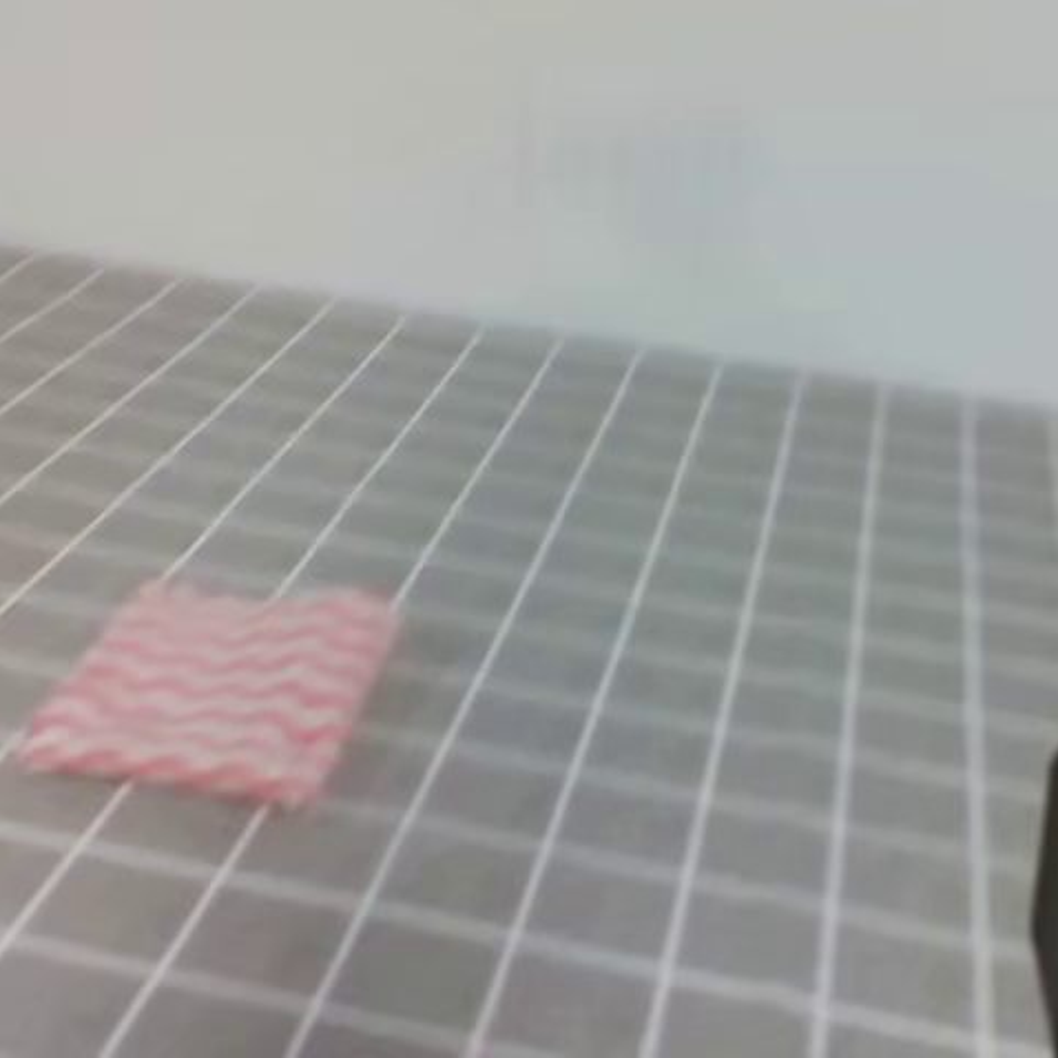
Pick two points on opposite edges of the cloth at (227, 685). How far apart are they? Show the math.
Actual size ≈ 10.7 cm
Opposite edges: (81, 666), (362, 704)
Size in pixels = √((362 − 81)² + (704 − 666)²) = 284 px
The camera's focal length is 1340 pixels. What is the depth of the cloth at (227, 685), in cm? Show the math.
Distance from the camera = focal length × actual size / size in pixels = 1340 × 10.7 / 284 = 50.5 cm
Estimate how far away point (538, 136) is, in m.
0.686
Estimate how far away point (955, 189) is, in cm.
65.9
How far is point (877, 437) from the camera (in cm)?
69.0
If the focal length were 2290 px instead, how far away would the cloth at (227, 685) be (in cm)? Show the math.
Distance from the camera = focal length × actual size / size in pixels = 2290 × 10.7 / 284 = 86.3 cm
